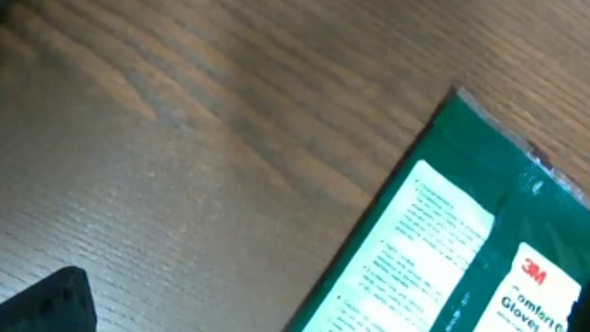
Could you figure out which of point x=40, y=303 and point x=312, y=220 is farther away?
When point x=40, y=303 and point x=312, y=220 are compared by camera distance, the farther is point x=312, y=220.

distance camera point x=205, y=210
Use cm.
The estimated depth of point x=205, y=210 from the camera is 27.3cm.

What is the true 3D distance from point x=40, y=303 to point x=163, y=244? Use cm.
The 3D distance between point x=40, y=303 and point x=163, y=244 comes to 18.8cm.

